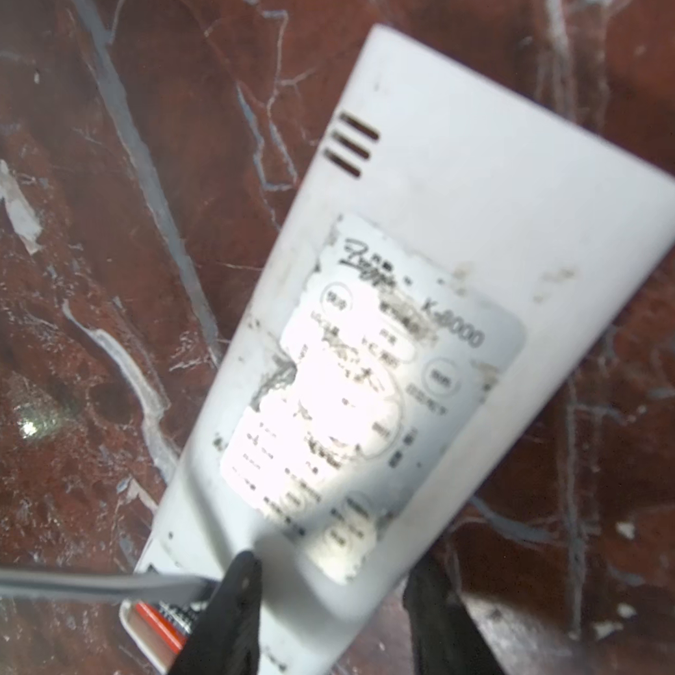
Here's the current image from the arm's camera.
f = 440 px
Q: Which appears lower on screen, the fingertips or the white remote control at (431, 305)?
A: the fingertips
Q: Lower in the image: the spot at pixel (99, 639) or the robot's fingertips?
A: the spot at pixel (99, 639)
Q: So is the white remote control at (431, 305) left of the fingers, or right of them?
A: right
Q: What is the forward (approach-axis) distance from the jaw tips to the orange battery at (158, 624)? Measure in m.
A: 0.007 m
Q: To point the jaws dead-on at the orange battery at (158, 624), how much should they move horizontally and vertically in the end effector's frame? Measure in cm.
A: 4.3 cm to the left, then 3.0 cm down
